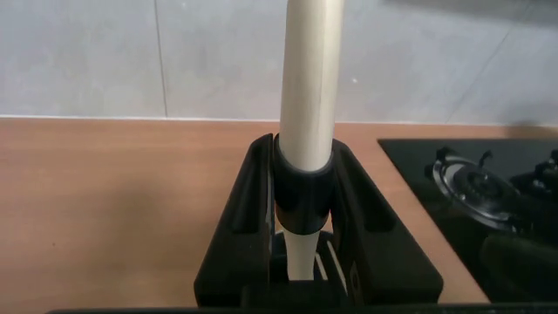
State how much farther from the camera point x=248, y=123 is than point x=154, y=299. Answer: About 12.1 inches
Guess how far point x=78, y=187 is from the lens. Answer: About 17.6 inches
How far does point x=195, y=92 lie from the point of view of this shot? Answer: About 23.7 inches
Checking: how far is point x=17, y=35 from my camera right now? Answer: About 18.1 inches
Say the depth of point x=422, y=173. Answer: About 24.4 inches
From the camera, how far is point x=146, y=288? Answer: About 14.2 inches
